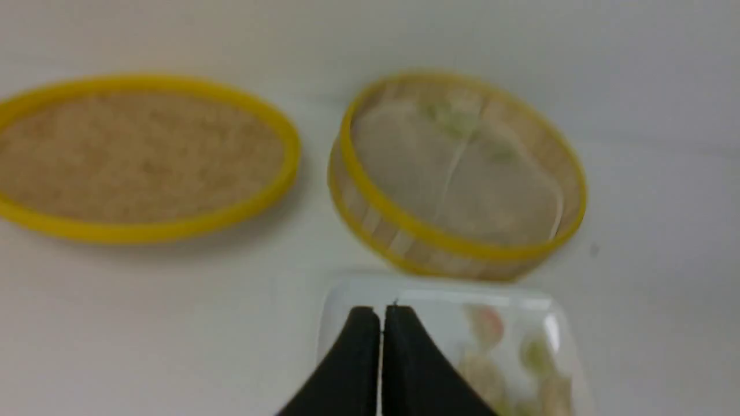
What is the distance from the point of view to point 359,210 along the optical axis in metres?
0.448

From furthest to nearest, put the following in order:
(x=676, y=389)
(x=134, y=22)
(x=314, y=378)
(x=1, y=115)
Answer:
(x=134, y=22), (x=676, y=389), (x=1, y=115), (x=314, y=378)

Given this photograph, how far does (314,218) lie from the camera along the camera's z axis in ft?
1.578

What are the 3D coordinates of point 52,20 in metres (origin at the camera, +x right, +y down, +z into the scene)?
(-0.311, -0.189, 0.510)

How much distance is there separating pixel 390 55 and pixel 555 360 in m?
0.353

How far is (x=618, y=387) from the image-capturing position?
46.2 cm

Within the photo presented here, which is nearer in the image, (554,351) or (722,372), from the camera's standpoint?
(554,351)

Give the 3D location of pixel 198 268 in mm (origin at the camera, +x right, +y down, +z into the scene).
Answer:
(-141, 43, 422)

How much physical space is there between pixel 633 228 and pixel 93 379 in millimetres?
543

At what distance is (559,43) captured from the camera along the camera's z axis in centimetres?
58.0

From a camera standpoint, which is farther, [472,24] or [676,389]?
[472,24]

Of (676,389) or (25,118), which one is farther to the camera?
(676,389)

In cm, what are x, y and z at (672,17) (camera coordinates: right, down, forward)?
(32.0, -21.1, 56.0)

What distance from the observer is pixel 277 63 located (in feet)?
1.862

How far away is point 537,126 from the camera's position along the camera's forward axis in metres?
0.553

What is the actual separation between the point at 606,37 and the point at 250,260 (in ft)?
1.478

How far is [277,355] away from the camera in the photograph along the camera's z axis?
0.399 m

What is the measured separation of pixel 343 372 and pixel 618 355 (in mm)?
470

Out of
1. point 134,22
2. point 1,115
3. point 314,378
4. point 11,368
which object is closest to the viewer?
point 314,378

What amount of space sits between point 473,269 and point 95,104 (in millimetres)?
362

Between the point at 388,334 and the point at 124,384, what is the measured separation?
0.324 metres

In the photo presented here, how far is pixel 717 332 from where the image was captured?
20.95 inches

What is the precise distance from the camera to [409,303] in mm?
443
